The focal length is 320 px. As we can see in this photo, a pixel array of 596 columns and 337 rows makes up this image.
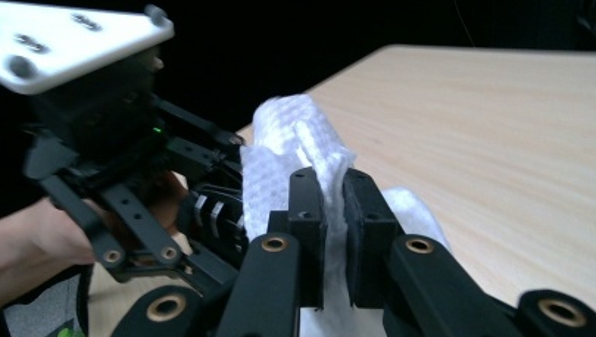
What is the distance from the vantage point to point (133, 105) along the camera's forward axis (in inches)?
5.61

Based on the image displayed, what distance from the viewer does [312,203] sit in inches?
3.20

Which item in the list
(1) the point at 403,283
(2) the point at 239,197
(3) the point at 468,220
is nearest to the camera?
(1) the point at 403,283

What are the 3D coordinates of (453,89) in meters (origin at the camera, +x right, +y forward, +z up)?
(0.200, 0.410, 0.102)

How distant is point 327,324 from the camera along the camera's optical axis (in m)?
0.09

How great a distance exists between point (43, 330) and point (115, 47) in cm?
152.9

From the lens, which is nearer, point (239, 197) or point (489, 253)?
point (239, 197)

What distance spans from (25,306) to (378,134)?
1.41m

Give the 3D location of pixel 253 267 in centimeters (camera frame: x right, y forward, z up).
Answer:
(-0.9, 6.2, -1.9)

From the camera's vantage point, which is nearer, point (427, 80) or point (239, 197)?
point (239, 197)

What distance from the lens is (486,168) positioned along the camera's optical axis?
0.28m

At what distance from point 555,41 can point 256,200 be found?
64.39 inches

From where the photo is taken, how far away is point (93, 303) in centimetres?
30.4

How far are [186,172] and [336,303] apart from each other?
4.51 inches

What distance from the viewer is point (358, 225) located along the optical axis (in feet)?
0.26

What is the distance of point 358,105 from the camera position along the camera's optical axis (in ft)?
1.50

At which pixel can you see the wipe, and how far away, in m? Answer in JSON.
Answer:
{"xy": [293, 140], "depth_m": 0.133}

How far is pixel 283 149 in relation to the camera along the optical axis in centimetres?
13.1
